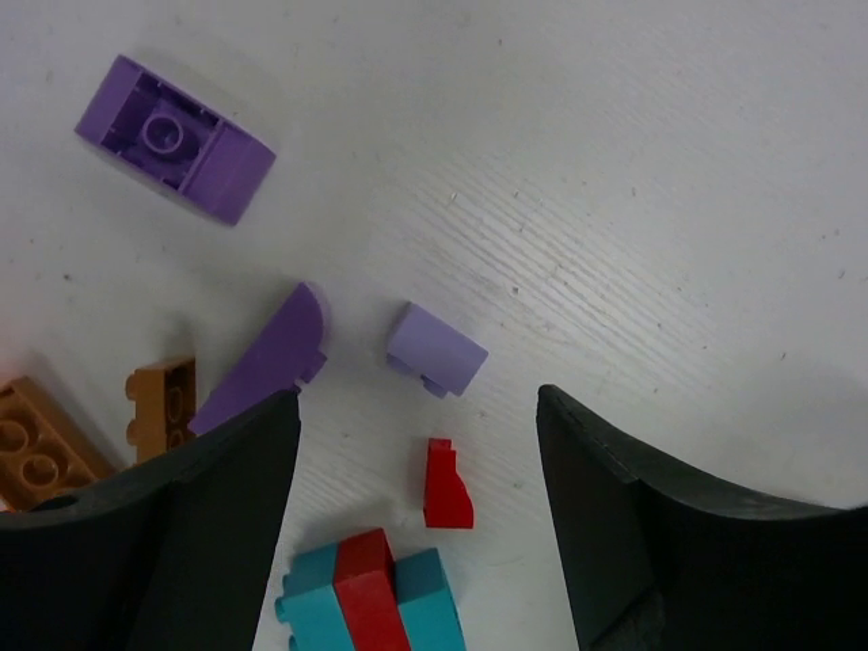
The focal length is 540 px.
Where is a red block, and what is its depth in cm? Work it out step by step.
Location: (366, 563)
Endpoints: (338, 600), (394, 589)
Span in pixels = sqrt((394 - 338)^2 + (600 - 589)^2) = 57 px
Physical span: about 2.0 cm
Distance from the camera = focal length * physical span / span in pixels = 540 * 2.0 / 57 = 18.9 cm
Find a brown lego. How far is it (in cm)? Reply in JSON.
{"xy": [49, 460], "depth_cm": 19.4}
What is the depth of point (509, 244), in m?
0.217
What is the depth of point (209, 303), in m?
0.207
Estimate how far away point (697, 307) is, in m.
0.228
